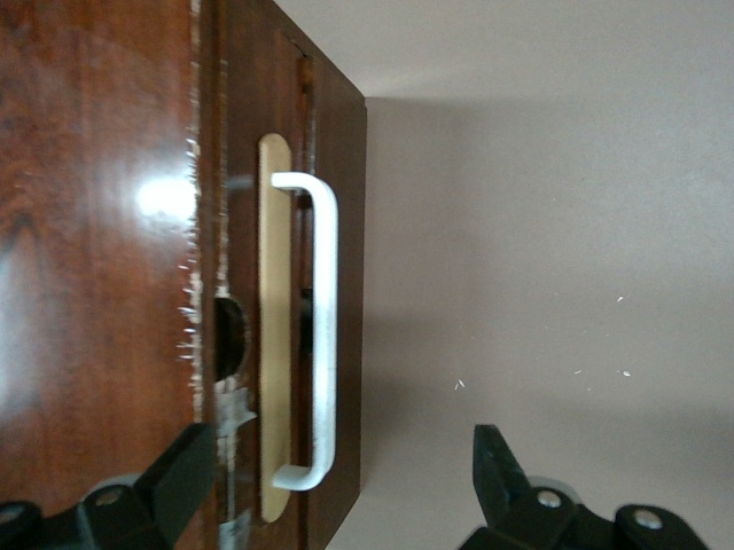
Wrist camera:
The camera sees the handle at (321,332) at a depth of 22.2cm.
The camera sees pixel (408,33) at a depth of 35.7cm.
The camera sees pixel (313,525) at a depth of 29.0cm.
